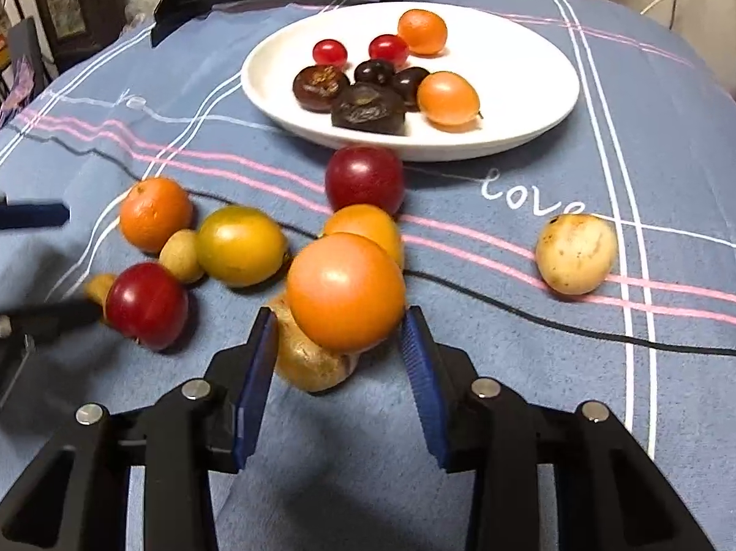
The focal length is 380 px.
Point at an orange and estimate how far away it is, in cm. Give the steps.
Position in the image: (346, 288)
Endpoints: (306, 246), (383, 338)
Size in pixels = √((383 - 306)² + (338 - 246)²) = 120 px
Physical size ≈ 3.6 cm
Distance from the camera = focal length · physical size / size in pixels = 380 · 3.6 / 120 = 11.4 cm
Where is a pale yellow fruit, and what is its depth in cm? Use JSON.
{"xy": [577, 246], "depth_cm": 13.5}
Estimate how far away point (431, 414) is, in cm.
7.6
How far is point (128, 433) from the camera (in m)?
0.06
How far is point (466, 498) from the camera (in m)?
0.10
